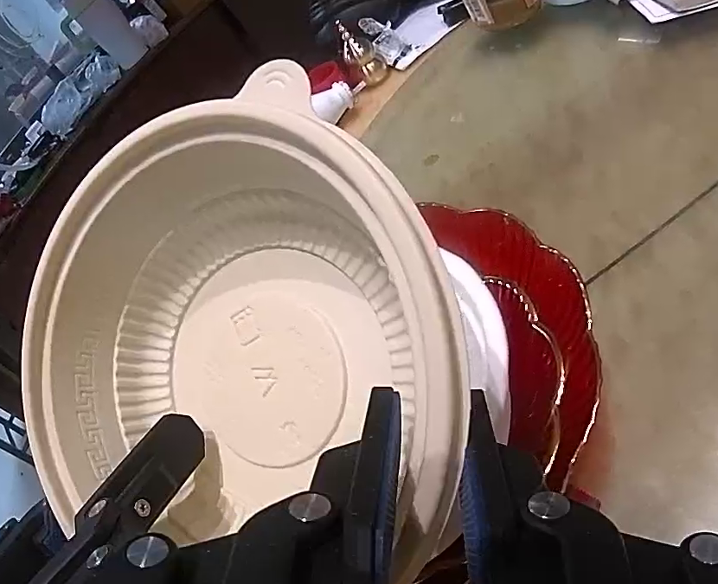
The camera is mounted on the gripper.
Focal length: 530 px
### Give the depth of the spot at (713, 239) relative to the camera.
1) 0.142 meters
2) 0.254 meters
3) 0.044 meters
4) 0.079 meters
2

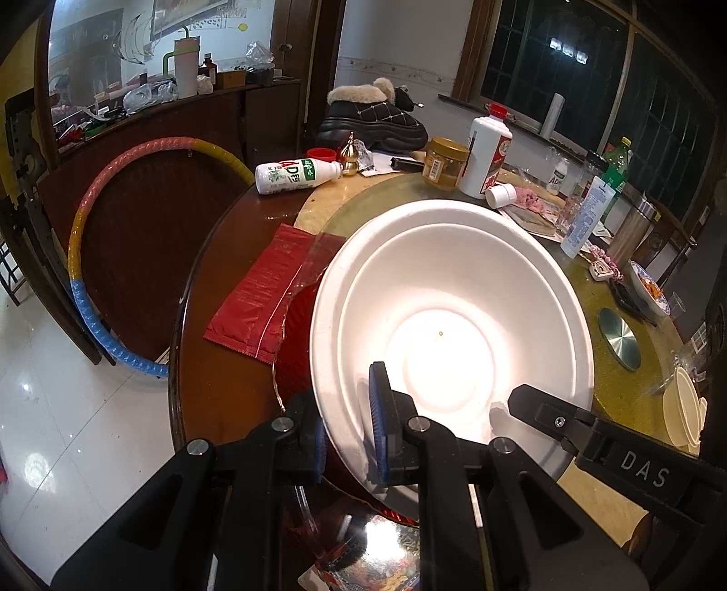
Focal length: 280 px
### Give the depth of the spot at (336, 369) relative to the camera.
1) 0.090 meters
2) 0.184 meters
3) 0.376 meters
1

